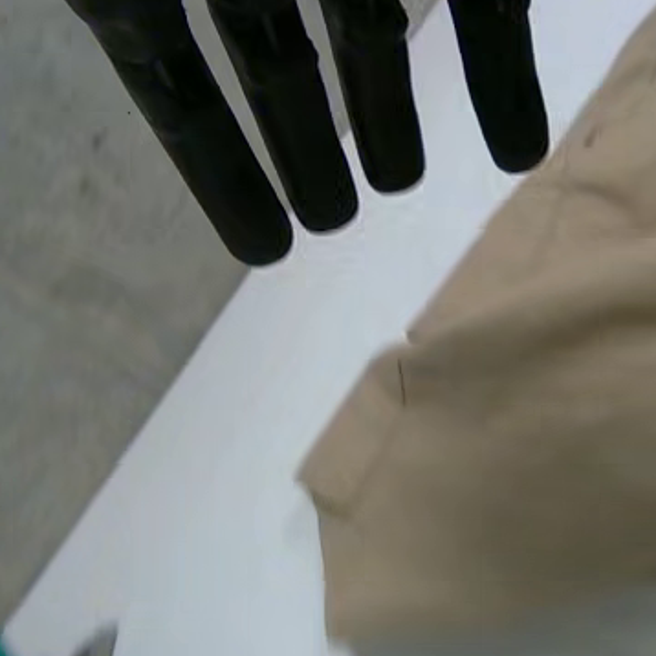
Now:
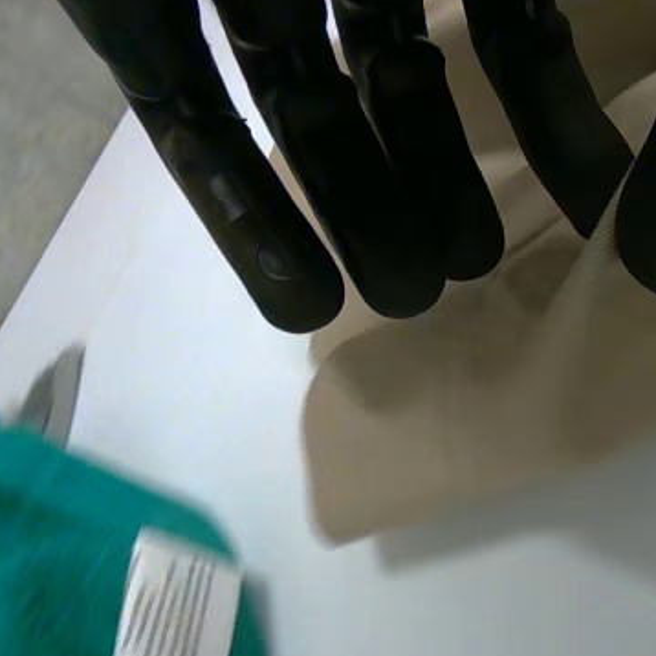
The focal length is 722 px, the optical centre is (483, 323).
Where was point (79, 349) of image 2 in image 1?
[114, 625]
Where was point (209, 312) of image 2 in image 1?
[232, 618]
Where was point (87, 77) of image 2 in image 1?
[144, 356]
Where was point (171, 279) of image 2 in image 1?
[201, 574]
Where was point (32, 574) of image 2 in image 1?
out of view
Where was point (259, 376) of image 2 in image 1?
out of view
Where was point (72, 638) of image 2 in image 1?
out of view
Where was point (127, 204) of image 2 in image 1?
[167, 481]
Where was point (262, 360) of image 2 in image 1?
out of view
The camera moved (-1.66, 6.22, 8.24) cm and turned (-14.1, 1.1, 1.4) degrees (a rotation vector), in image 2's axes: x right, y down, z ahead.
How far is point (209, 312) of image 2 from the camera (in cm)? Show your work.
Same point in image 1: (232, 618)
Lens distortion: small
Without the rotation = (232, 618) rotated by (14.1, -1.1, -1.4) degrees = (238, 433)
Disparity in y = 433 - 312 = 121 px
Pixels from centre = 433 - 323 = 110 px
Depth = (focal length * move down - pixels from centre * move ahead) / disparity = (722 * 6.22 - 110 * 8.24) / 121 = (4490.84 - 906.4) / 121 = 3584.44 / 121 = 29.6 cm
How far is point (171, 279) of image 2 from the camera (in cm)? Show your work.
Same point in image 1: (201, 574)
Lens distortion: small
Without the rotation = (201, 574) rotated by (14.1, -1.1, -1.4) degrees = (204, 395)
Disparity in y = 395 - 279 = 116 px
Pixels from centre = 395 - 323 = 72 px
Depth = (focal length * move down - pixels from centre * move ahead) / disparity = (722 * 6.22 - 72 * 8.24) / 116 = (4490.84 - 593.28) / 116 = 3897.56 / 116 = 33.6 cm
